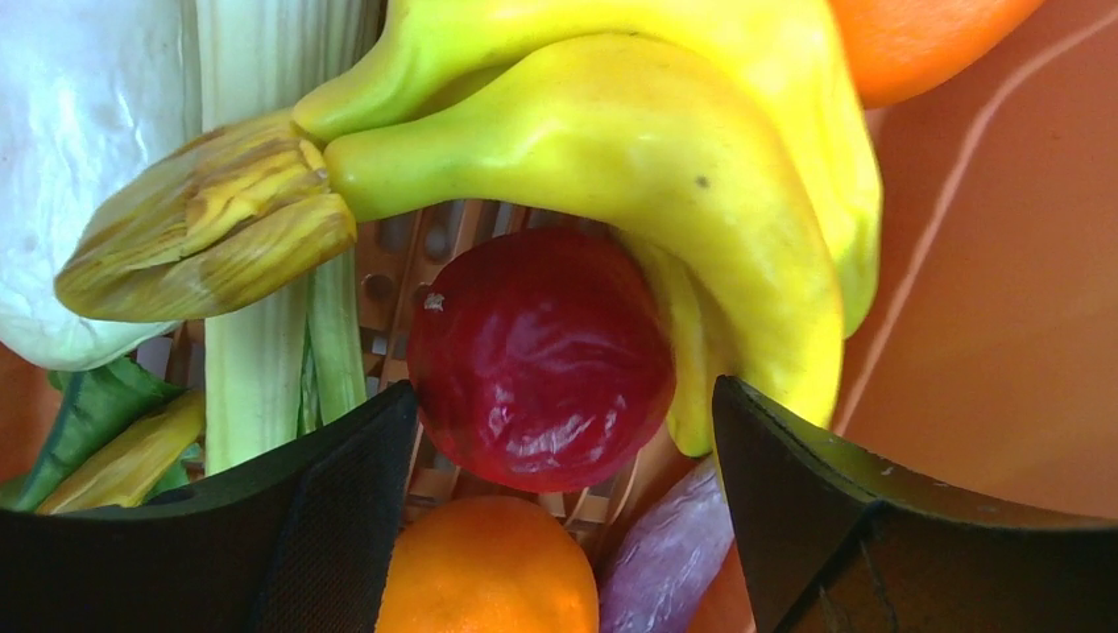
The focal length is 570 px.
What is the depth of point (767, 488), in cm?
10.3
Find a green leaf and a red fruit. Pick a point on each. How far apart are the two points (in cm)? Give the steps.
Green leaf: pixel (114, 392), depth: about 15.7 cm
Red fruit: pixel (541, 369), depth: about 12.3 cm
Gap across the image: about 12.1 cm
Depth gap = 15.7 - 12.3 = 3.4 cm
Straight-line distance = sqrt(gap across the image^2 + depth gap^2) = sqrt(12.1^2 + 3.4^2) = 12.6 cm
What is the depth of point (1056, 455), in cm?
12.4
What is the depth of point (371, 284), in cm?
19.0
